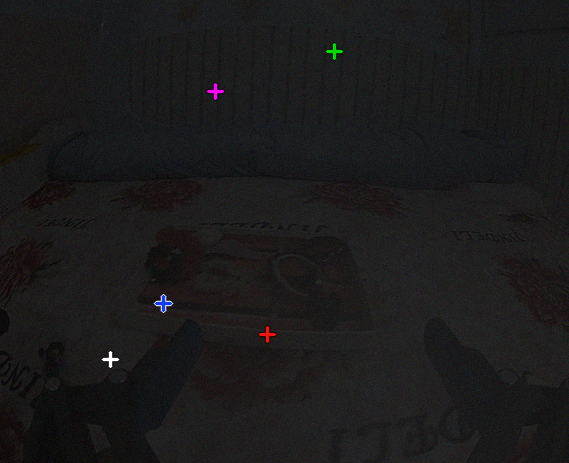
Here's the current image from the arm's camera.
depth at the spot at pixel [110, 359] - 0.255 m
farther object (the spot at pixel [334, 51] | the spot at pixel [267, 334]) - the spot at pixel [334, 51]
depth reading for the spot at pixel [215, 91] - 1.130 m
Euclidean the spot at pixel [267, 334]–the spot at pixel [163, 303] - 0.169 m
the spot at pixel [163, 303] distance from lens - 0.351 m
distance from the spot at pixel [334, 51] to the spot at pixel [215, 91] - 0.583 m
